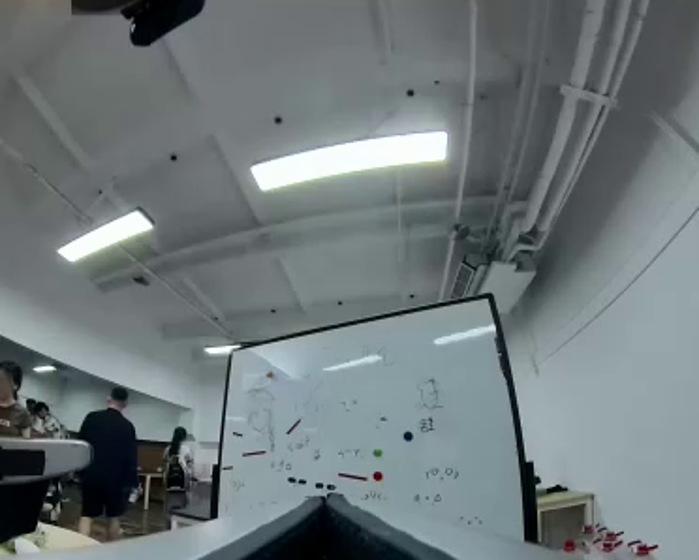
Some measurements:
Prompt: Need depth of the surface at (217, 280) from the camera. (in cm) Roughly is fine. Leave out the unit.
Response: 367

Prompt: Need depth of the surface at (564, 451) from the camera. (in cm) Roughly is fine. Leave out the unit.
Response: 227

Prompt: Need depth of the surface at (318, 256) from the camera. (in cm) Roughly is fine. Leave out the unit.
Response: 341

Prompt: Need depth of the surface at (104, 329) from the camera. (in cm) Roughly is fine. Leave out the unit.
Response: 338

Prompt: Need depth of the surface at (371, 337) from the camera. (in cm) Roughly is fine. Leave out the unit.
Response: 106

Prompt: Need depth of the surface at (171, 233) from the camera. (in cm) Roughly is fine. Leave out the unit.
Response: 310

